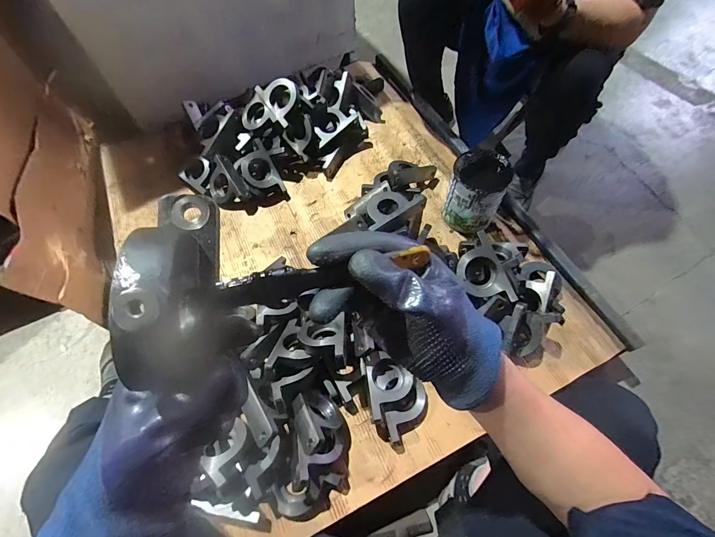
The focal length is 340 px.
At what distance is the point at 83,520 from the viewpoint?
20.2cm

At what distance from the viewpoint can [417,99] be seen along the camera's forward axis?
3.624ft

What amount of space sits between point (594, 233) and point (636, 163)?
0.44m

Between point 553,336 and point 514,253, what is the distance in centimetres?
19.7

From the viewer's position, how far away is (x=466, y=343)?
233mm

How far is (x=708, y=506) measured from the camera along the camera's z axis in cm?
69.2

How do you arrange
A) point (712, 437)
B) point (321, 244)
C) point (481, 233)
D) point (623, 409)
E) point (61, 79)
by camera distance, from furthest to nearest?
point (61, 79) > point (712, 437) > point (481, 233) > point (623, 409) > point (321, 244)

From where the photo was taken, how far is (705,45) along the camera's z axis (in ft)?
4.78

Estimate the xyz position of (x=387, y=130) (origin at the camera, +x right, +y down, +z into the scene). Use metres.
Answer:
(0.092, -0.423, 1.042)

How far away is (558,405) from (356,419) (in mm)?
448

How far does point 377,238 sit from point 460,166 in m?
0.60

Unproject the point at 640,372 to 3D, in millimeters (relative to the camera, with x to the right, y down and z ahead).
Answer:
(692, 255, 830)

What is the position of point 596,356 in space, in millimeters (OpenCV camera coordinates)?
(500, 183, 708)

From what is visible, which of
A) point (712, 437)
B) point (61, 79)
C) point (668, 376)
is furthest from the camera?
point (61, 79)

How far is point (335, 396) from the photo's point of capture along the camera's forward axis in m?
0.66

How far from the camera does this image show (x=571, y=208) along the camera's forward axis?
1.14 meters

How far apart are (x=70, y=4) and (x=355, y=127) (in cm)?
72.6

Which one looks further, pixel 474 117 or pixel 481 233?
pixel 474 117

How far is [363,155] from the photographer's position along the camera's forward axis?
1004 millimetres

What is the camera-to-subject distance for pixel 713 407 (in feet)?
2.62

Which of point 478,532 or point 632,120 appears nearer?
point 478,532

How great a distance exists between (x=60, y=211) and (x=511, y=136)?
4.269ft
